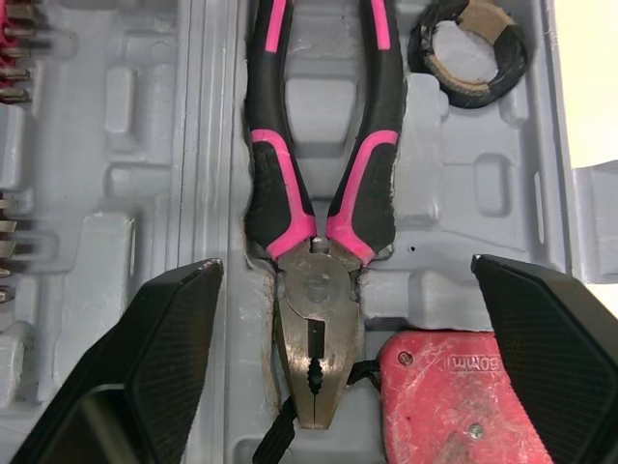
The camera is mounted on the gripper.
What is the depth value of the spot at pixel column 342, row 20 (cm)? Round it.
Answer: 15 centimetres
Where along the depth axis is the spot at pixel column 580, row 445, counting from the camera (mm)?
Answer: 62 millimetres
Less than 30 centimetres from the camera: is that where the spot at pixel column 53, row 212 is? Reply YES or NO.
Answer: YES
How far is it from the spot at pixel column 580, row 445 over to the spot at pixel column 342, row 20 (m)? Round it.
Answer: 0.15 metres
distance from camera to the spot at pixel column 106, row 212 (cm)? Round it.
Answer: 12 centimetres
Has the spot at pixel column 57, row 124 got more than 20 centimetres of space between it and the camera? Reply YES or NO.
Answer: NO
